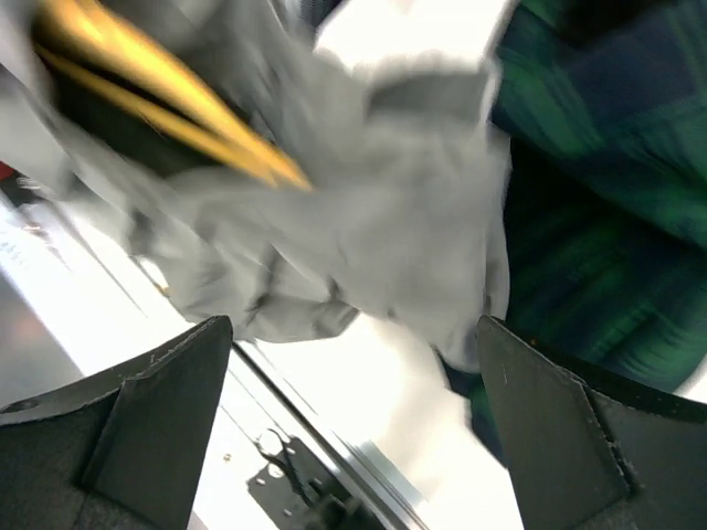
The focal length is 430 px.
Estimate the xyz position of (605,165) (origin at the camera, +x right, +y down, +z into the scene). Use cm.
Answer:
(11.7, -4.9, 20.2)

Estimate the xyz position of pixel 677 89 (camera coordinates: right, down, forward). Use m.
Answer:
(0.119, -0.067, 0.159)

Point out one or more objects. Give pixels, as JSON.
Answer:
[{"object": "hanger", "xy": [166, 110]}, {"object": "skirt", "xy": [365, 221]}]

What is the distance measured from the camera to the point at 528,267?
1.082ft

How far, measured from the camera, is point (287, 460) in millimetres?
436

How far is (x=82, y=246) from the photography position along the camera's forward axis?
49.9cm

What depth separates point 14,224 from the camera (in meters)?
0.504

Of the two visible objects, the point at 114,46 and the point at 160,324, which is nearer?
the point at 114,46

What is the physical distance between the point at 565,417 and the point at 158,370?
0.286 feet

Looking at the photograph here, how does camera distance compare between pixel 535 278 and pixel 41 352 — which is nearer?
pixel 535 278

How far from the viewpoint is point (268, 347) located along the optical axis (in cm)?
47.4

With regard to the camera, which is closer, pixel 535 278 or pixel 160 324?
pixel 535 278

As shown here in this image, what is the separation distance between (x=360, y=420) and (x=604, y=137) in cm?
35.8

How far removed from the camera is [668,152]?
173 millimetres

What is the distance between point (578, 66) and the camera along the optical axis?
18.5 cm

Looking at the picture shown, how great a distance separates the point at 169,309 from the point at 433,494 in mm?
344

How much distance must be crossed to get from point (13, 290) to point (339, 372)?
0.378 metres

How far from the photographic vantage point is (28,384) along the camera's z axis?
45.3 cm
